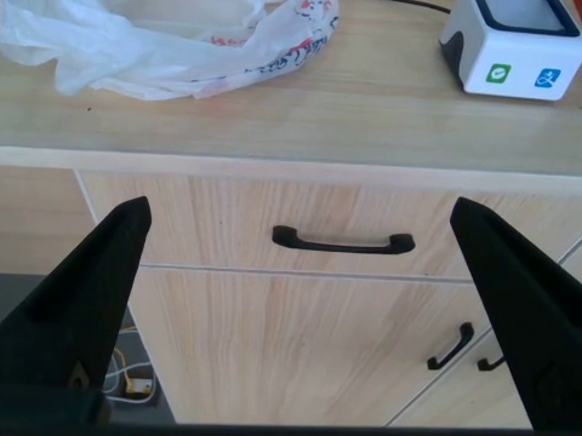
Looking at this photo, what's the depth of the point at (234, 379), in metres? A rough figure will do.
0.63 metres

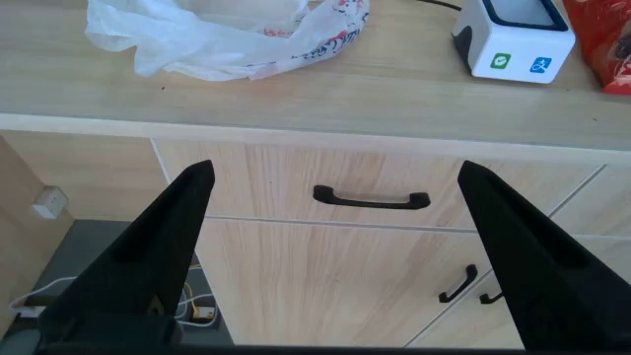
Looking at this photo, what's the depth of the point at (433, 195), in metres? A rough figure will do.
0.36 metres

